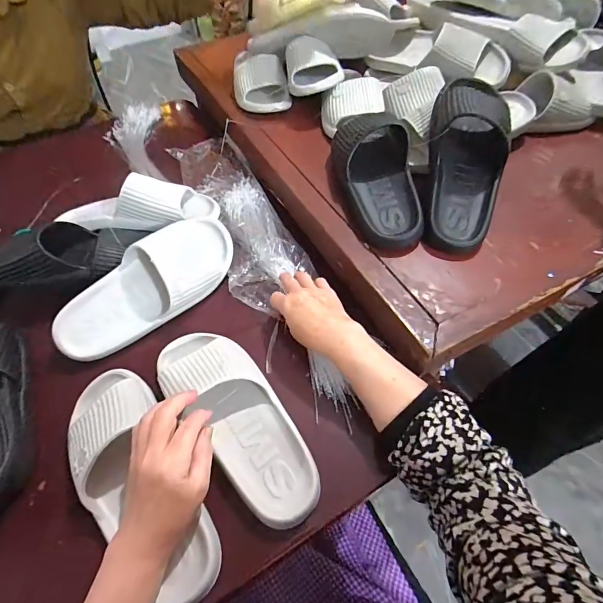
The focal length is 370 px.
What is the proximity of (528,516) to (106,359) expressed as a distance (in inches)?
20.03

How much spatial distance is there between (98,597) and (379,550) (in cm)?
42.4

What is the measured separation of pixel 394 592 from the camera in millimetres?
523

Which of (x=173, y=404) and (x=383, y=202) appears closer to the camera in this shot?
(x=173, y=404)

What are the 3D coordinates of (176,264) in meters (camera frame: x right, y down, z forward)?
(-0.175, -0.052, 0.515)

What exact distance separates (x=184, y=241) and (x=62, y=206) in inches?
13.93

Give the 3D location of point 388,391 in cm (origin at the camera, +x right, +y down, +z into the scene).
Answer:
(9.4, 9.8, 40.0)

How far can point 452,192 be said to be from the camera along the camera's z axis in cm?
52.2

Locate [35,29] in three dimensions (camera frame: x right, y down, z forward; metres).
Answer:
(-0.602, -0.615, 0.832)

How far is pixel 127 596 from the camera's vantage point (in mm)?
315

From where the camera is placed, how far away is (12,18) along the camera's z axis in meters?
0.81

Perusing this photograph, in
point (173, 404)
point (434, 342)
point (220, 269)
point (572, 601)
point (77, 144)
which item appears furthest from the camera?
point (77, 144)

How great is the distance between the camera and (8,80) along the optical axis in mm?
856

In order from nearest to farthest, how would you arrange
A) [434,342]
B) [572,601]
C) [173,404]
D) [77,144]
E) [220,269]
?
[572,601] → [173,404] → [434,342] → [220,269] → [77,144]

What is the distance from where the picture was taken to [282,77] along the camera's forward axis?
2.472 feet

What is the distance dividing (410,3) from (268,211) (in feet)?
2.03

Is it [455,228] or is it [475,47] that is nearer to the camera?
[455,228]

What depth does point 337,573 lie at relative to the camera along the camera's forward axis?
0.55 meters

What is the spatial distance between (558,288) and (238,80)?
2.276ft

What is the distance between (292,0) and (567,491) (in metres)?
1.40

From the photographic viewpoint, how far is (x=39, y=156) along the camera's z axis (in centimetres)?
91.4

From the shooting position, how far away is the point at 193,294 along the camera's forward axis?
53.2cm

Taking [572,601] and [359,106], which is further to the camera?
[359,106]
